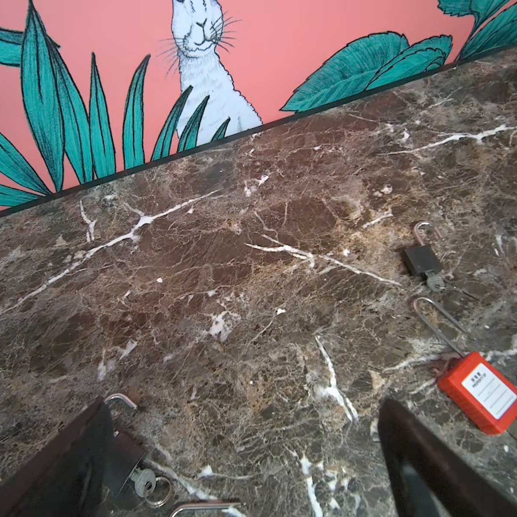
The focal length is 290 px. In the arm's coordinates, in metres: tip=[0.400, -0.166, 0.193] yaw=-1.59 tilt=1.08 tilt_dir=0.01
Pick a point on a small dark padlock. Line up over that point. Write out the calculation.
Small dark padlock: at (128, 451)
Spot straight below the gripper: (250, 447)
Gap right in the image ≈ -0.098 m
Gap up in the image ≈ -0.002 m
Image right, in the arm's axes = (cos(yaw), sin(yaw)) = (cos(-1.59), sin(-1.59)) = (-0.019, -1.000)
Image up, in the arm's axes = (-sin(yaw), cos(yaw)) = (1.000, -0.019)
Move = gap right × image right + gap up × image up = -0.098 × (-0.019, -1.000) + (-0.002) × (1.000, -0.019) = (0.000, 0.098) m
Goal = tip + move = (0.400, -0.166) + (0.000, 0.098) = (0.400, -0.068) m
Distance to move = √(0.000² + 0.098²) = 0.098 m
Lined up already (within 0.02 m)? 0.098 ≥ 0.02, so no
